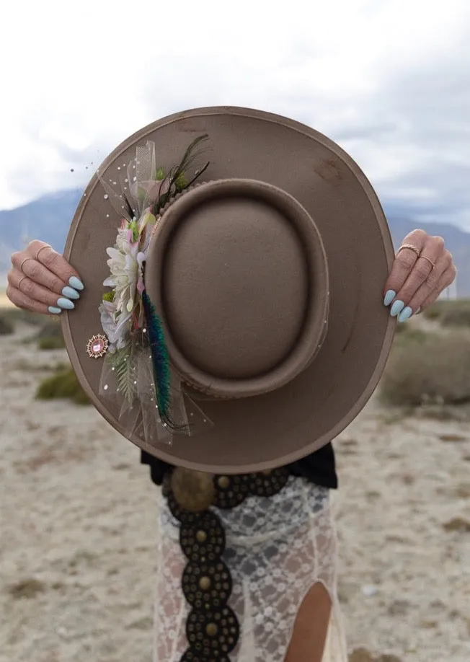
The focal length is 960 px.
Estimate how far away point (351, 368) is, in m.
1.125
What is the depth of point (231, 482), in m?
1.273
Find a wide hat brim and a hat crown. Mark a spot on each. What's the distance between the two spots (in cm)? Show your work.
Wide hat brim: pixel (347, 268), depth ≈ 111.7 cm
Hat crown: pixel (238, 287), depth ≈ 101.8 cm
Gap across the image ≈ 13.0 cm
Depth gap = 111.7 - 101.8 = 9.9 cm
Straight-line distance = √(gap across the image² + depth gap²) = √(13.0² + 9.9²) = 16.3 cm
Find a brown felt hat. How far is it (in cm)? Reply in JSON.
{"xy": [244, 288], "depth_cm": 101.9}
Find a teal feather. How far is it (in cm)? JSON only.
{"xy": [161, 365], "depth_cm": 105.1}
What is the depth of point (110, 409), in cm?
110.6
